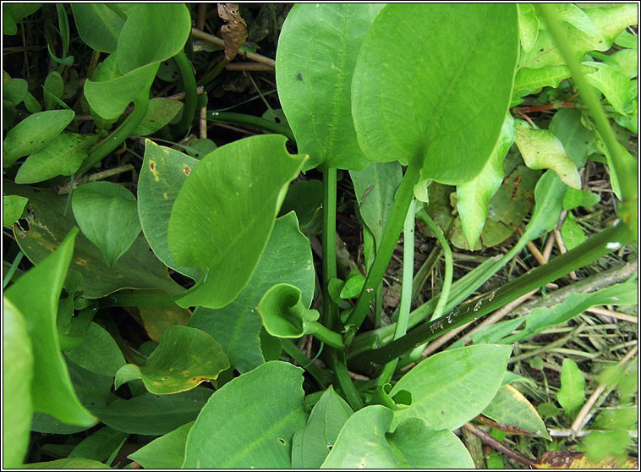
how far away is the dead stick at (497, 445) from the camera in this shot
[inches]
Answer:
About 24.2 inches.
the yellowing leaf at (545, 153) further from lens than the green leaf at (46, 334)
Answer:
Yes
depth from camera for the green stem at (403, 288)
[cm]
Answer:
It's about 56.9 centimetres away.
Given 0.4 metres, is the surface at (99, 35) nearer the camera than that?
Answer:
No
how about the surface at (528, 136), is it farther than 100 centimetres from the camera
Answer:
No
